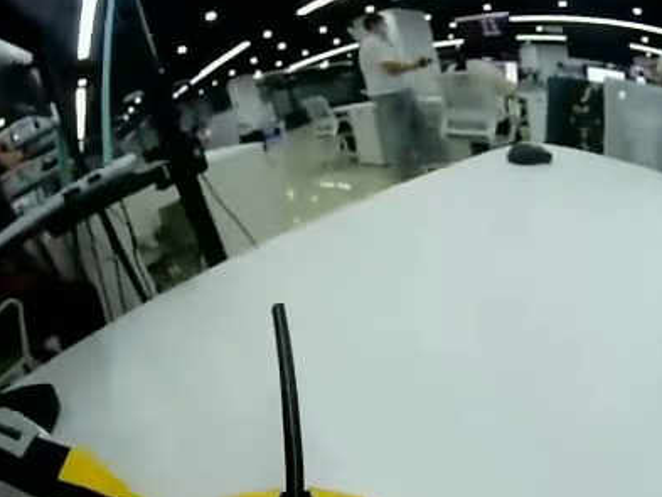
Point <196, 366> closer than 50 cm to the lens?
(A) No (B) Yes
B

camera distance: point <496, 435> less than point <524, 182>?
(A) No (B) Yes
B

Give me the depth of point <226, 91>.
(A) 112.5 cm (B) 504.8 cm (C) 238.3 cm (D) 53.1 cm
B

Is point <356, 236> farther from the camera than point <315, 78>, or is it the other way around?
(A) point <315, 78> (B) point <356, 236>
A

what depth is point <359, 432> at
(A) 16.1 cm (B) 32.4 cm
A

